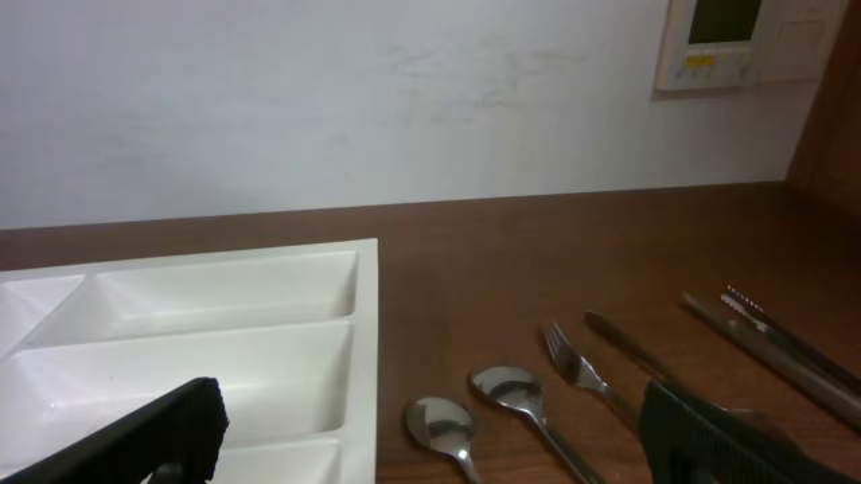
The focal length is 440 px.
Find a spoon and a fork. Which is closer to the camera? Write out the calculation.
Spoon: pixel (437, 418), depth ≈ 29.6 cm
Fork: pixel (575, 370), depth ≈ 32.7 cm
Comparison: 29.6 < 32.7
Answer: spoon
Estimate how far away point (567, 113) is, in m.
0.57
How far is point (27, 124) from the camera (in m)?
0.55
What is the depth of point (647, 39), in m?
0.53
